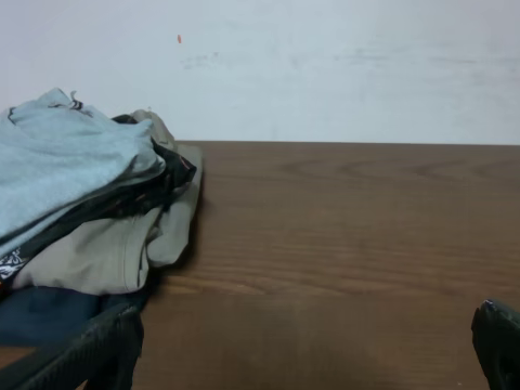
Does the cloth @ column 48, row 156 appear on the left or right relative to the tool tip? left
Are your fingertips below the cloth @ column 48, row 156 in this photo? yes
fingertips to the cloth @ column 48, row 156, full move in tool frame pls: left 21.1 cm; down 2.4 cm; forward 19.6 cm
